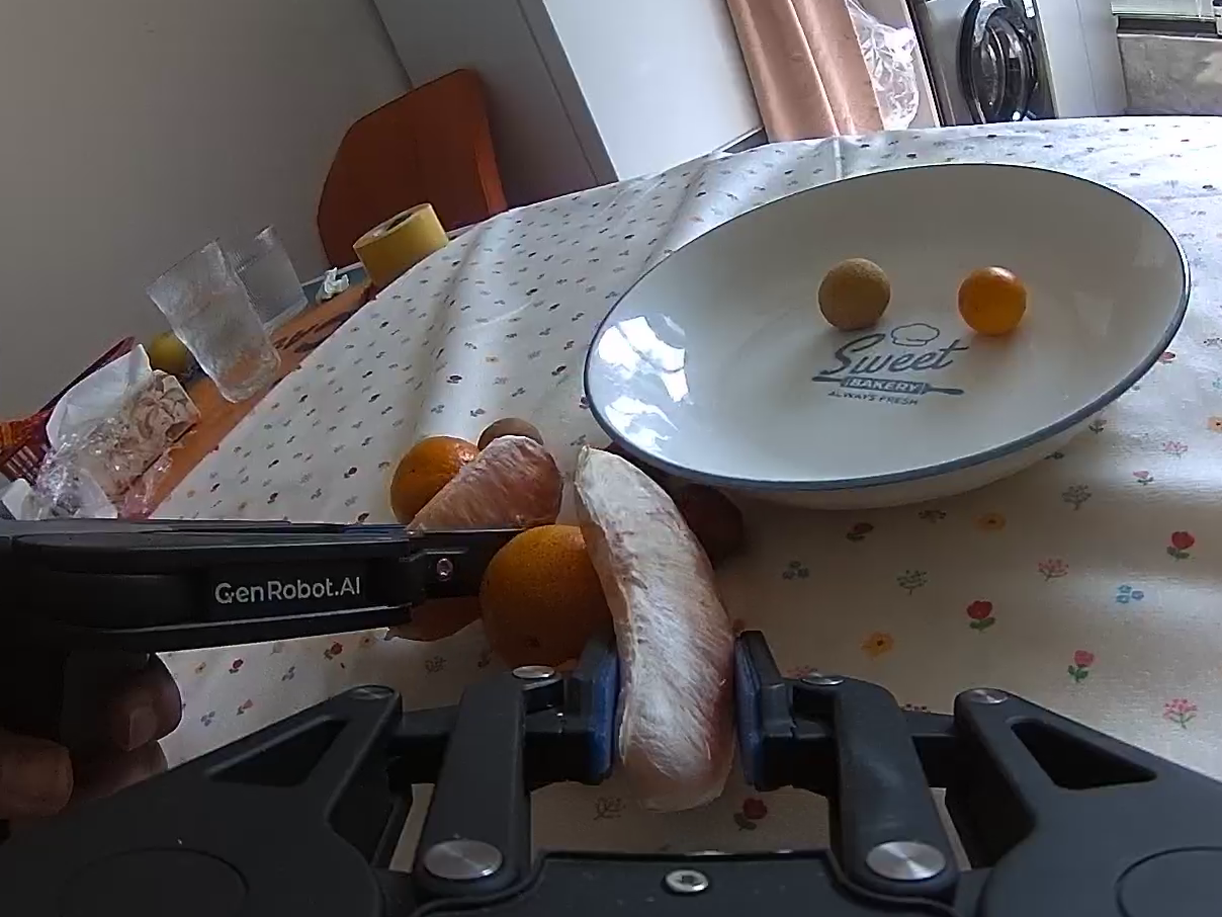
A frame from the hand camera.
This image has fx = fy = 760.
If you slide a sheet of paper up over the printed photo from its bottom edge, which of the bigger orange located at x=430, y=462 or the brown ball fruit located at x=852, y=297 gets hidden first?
the bigger orange
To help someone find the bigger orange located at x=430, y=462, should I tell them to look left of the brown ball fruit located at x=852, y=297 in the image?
yes
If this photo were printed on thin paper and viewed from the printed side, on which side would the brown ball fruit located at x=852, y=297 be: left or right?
right
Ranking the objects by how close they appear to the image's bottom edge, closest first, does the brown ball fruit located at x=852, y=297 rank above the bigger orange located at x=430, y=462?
no
